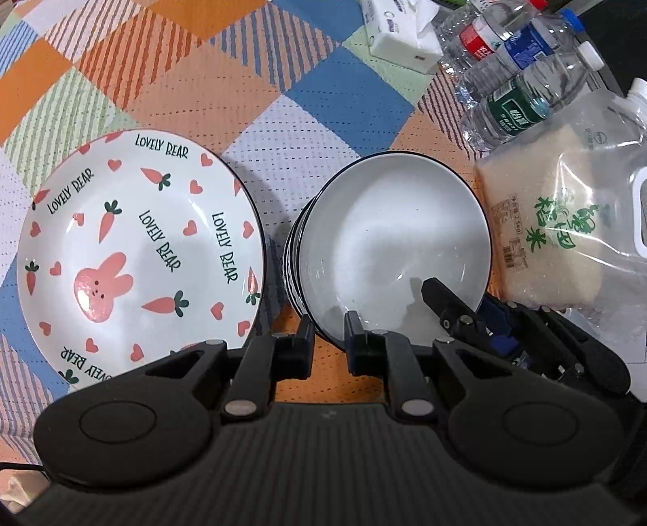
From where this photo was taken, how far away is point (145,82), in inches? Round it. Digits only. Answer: 9
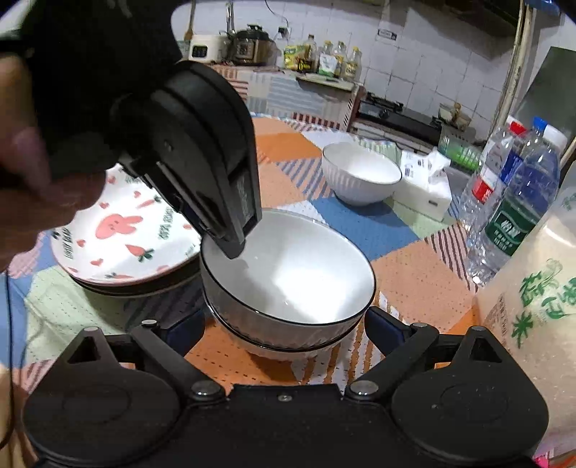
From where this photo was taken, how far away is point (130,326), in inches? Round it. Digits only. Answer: 8
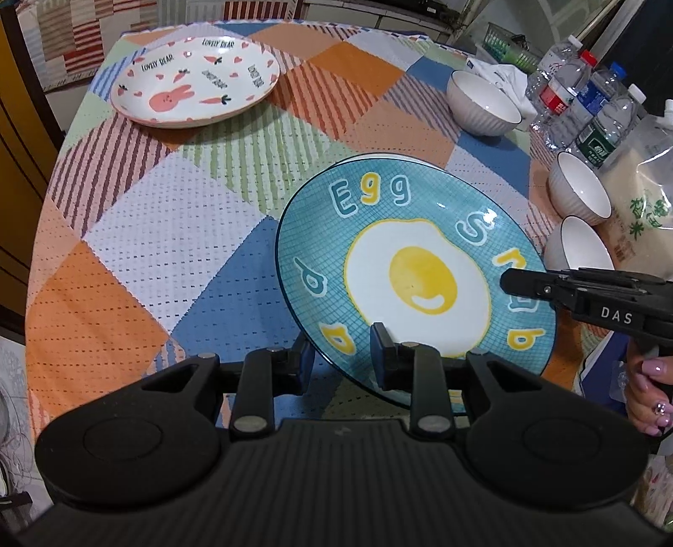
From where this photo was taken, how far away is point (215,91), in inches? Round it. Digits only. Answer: 12
